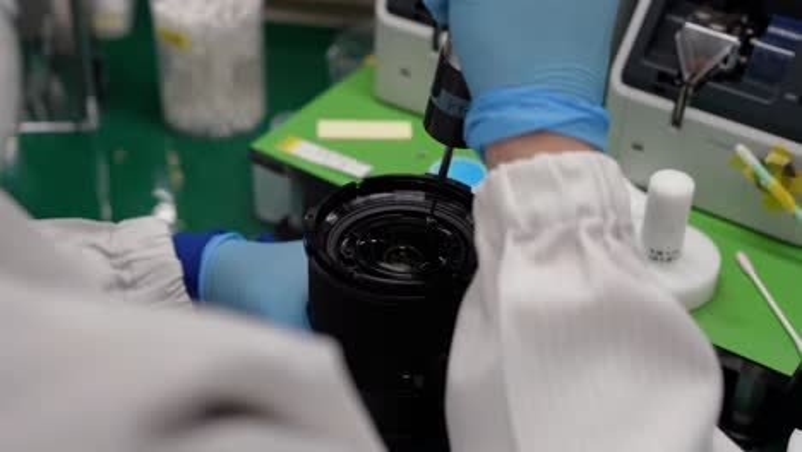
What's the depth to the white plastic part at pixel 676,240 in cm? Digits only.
108.5
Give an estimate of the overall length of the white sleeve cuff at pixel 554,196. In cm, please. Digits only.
7.8
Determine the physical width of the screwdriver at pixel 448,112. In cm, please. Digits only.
2.3
